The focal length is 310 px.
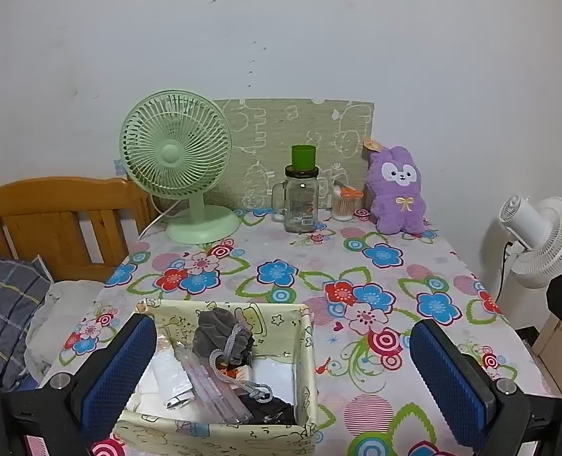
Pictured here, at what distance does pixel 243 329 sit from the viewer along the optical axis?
11.41 inches

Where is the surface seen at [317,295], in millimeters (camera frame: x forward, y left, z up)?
(489, -60, -111)

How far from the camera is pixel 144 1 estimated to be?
1.806 feet

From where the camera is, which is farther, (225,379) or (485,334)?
(485,334)

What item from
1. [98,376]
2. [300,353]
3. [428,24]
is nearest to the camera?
[98,376]

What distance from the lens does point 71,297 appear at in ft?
1.908

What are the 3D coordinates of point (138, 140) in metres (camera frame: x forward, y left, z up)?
(0.500, 0.260, 0.160)

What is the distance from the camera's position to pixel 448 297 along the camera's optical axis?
464mm

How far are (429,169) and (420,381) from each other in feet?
1.991

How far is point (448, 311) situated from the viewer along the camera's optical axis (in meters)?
0.435

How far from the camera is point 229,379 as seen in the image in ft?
0.866

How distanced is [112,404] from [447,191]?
90.3cm

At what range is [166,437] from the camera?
0.202m

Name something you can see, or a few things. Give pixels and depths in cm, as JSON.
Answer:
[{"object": "grey bath pouf", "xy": [221, 336], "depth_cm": 28.3}, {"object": "purple plush rabbit", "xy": [395, 190], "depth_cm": 66.1}, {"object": "pale green fabric box", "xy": [208, 438], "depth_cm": 19.7}, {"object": "small swab jar", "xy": [345, 202], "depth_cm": 71.4}, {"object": "green desk fan", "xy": [178, 165], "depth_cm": 52.2}]

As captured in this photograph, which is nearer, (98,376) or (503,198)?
(98,376)

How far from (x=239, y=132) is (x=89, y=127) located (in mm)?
432

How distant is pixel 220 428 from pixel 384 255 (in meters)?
0.484

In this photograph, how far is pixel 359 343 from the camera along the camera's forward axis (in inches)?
15.46
